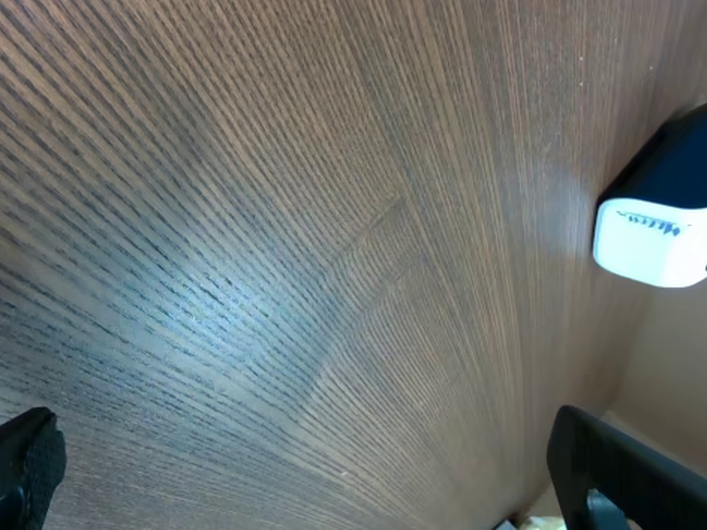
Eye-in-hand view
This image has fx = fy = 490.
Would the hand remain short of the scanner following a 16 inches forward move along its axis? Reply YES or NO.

NO

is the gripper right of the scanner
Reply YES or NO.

NO

